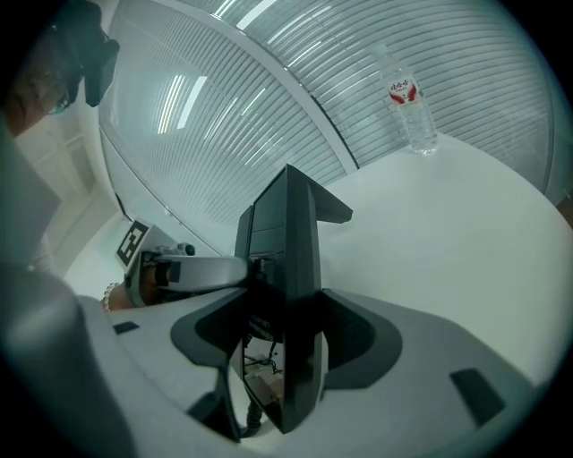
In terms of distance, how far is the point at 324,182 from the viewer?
1.467ft

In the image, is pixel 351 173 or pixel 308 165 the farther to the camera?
pixel 308 165

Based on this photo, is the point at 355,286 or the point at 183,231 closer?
the point at 355,286

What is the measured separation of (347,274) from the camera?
17.0cm

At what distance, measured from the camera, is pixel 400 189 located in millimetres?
196

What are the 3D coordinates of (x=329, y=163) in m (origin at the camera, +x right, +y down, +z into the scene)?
(0.137, -0.199, 0.397)

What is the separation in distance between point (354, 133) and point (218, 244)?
1049 millimetres

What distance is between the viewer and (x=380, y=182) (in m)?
0.25

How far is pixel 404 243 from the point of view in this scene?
0.14 meters

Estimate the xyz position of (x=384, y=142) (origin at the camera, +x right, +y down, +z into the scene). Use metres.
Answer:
(0.274, -0.234, 0.296)

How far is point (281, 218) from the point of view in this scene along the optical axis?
11.0 centimetres

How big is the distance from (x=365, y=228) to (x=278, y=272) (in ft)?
0.56

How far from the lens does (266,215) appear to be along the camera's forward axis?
0.13 m

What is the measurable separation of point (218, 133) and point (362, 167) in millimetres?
497

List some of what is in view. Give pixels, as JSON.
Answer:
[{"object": "water bottle", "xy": [408, 112]}]

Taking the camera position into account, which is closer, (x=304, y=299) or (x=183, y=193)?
(x=304, y=299)

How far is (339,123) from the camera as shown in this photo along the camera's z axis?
0.30 meters

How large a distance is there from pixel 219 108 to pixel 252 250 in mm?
503
